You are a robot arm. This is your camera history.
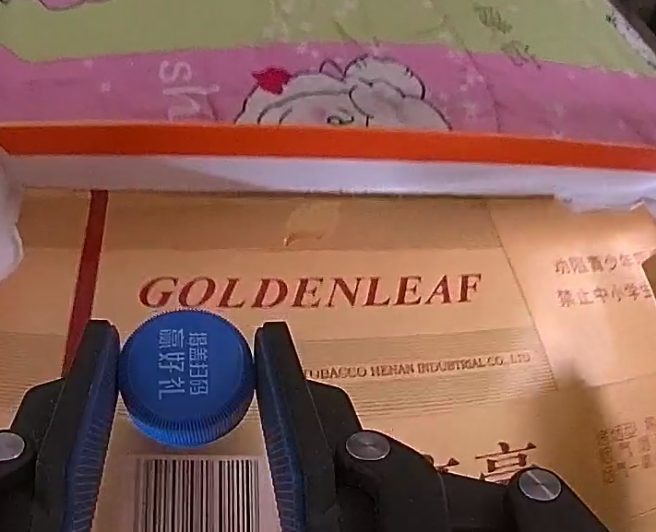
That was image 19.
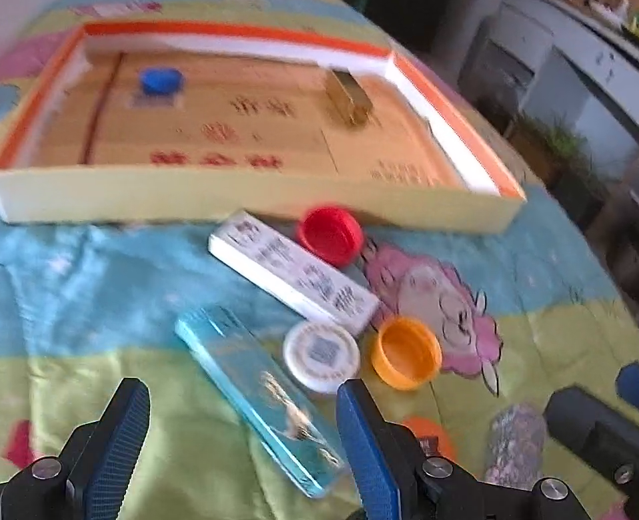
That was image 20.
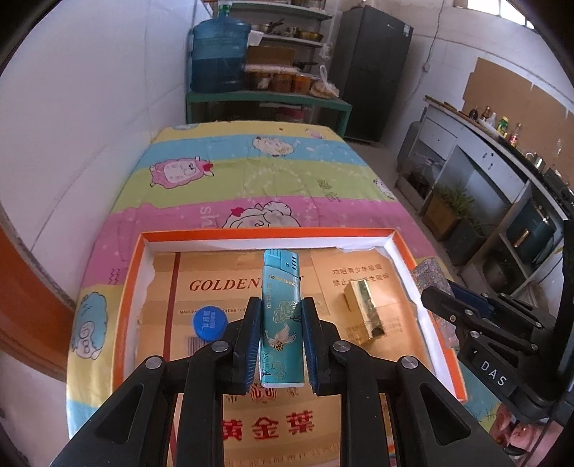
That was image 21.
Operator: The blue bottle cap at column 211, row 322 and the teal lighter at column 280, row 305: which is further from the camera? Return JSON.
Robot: {"answer": "blue bottle cap"}
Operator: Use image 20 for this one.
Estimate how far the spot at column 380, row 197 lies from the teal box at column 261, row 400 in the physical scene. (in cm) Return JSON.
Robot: {"answer_cm": 12.1}
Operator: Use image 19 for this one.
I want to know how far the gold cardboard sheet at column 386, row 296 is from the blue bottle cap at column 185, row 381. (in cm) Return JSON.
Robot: {"answer_cm": 9.4}
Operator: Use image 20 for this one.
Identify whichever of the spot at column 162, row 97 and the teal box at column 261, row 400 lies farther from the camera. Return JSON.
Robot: {"answer": "spot at column 162, row 97"}
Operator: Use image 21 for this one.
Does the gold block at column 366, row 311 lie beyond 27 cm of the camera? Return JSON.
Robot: {"answer": false}
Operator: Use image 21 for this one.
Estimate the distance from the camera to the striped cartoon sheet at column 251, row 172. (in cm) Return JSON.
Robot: {"answer_cm": 35.5}
